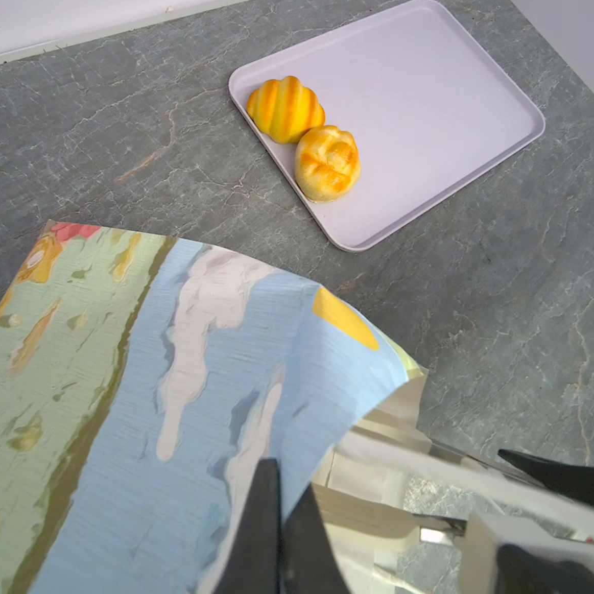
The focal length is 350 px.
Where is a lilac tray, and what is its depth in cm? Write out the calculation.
Pixel: (402, 75)
Opposite edges: (336, 29), (446, 197)
Size in pixels = sqrt((446 - 336)**2 + (197 - 29)**2) = 201 px
Physical size ~ 27.3 cm
Depth = focal length * physical size / size in pixels = 350 * 27.3 / 201 = 47.5 cm
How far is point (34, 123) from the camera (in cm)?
38.6
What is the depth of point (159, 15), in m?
0.46
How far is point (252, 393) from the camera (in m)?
0.17
